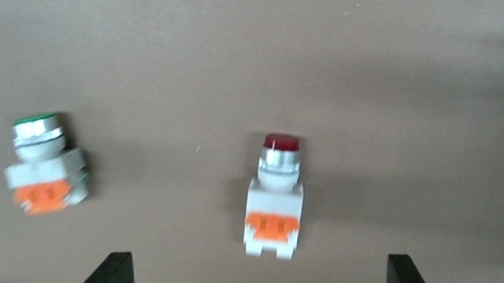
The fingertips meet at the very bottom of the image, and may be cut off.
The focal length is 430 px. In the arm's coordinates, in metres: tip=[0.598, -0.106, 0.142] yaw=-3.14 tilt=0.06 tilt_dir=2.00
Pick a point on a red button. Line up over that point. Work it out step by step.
Red button: pixel (275, 199)
Going straight down, the gripper lands at: (267, 182)
Error right in the image ≈ 0.005 m
Error up in the image ≈ -0.012 m
Image right, in the arm's axes = (cos(yaw), sin(yaw)) = (cos(-3.14), sin(-3.14)) = (-1.000, -0.002)
Image up, in the arm's axes = (-sin(yaw), cos(yaw)) = (0.002, -1.000)
Move = error right · image right + error up · image up = 0.005 · (-1.000, -0.002) + (-0.012) · (0.002, -1.000) = (-0.005, 0.012) m
Goal = tip + move = (0.598, -0.106) + (-0.005, 0.012) = (0.593, -0.094) m
Length of the move = √((-0.005)² + 0.012²) = 0.013 m
Lined up before the move (within 0.02 m)? 0.013 < 0.02, so yes
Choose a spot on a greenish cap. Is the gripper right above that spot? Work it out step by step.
Greenish cap: pixel (36, 118)
Going straight down, the gripper lands at: (267, 182)
Error right in the image ≈ -0.152 m
Error up in the image ≈ 0.044 m
Image right, in the arm's axes = (cos(yaw), sin(yaw)) = (cos(-3.14), sin(-3.14)) = (-1.000, -0.002)
Image up, in the arm's axes = (-sin(yaw), cos(yaw)) = (0.002, -1.000)
Move = error right · image right + error up · image up = -0.152 · (-1.000, -0.002) + 0.044 · (0.002, -1.000) = (0.152, -0.044) m
Goal = tip + move = (0.598, -0.106) + (0.152, -0.044) = (0.750, -0.150) m
Length of the move = √(0.152² + (-0.044)²) = 0.158 m
Lined up (within 0.02 m)? 0.158 ≥ 0.02, so no
